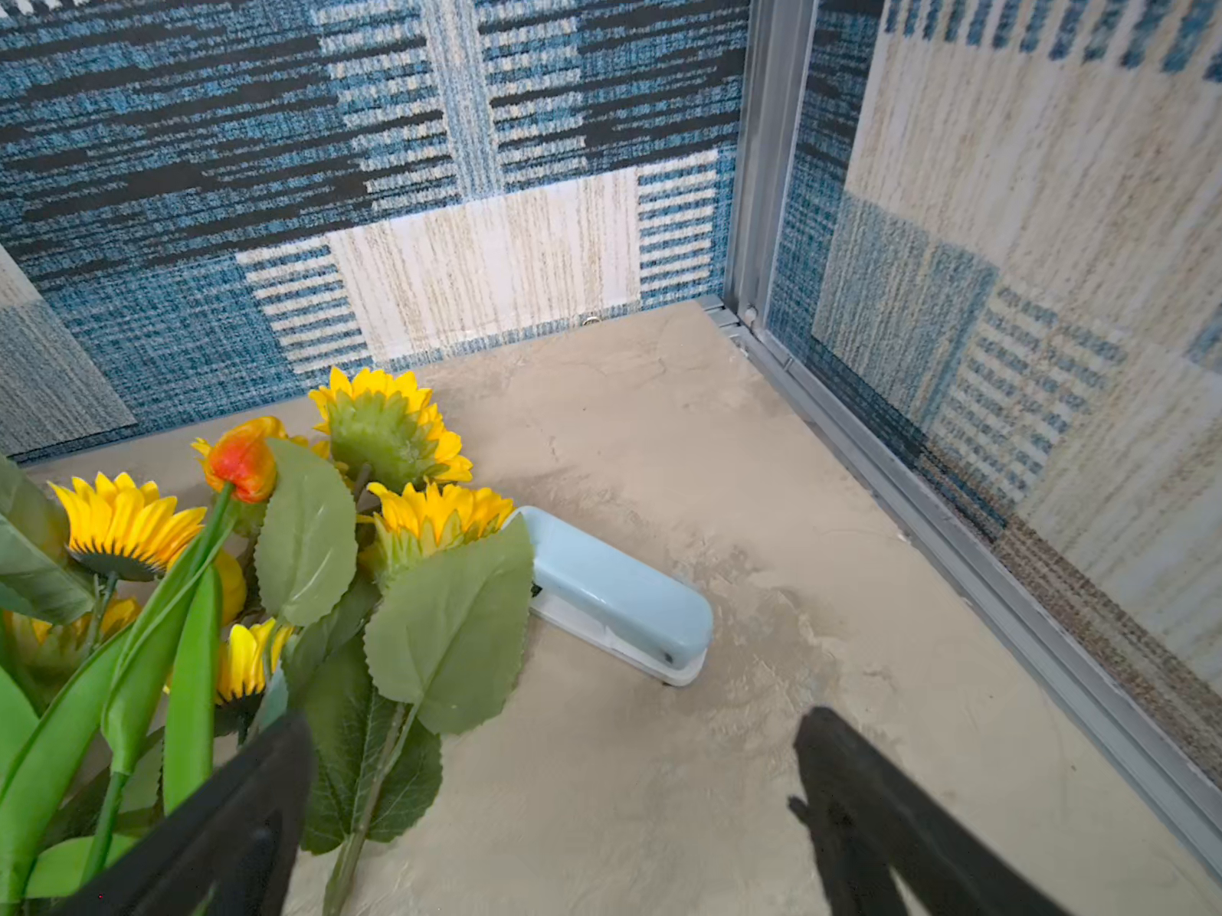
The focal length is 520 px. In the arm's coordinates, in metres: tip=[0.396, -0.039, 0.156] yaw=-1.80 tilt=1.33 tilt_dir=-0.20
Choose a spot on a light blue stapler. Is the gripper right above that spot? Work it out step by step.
Light blue stapler: at (613, 593)
Going straight down, the gripper lands: below the picture
Offset right in the picture: about 0.012 m
Offset up in the picture: about 0.097 m
Picture right, in the arm's axes = (cos(yaw), sin(yaw)) = (cos(-1.80), sin(-1.80)) = (-0.227, -0.974)
Picture up, in the arm's axes = (-sin(yaw), cos(yaw)) = (0.974, -0.227)
Move = offset right * picture right + offset up * picture up = 0.012 * (-0.227, -0.974) + 0.097 * (0.974, -0.227) = (0.092, -0.034) m
Target = tip + move = (0.396, -0.039) + (0.092, -0.034) = (0.488, -0.073) m
Distance to move = sqrt(0.092^2 + (-0.034)^2) = 0.098 m
Lined up (within 0.02 m)? 0.098 >= 0.02, so no
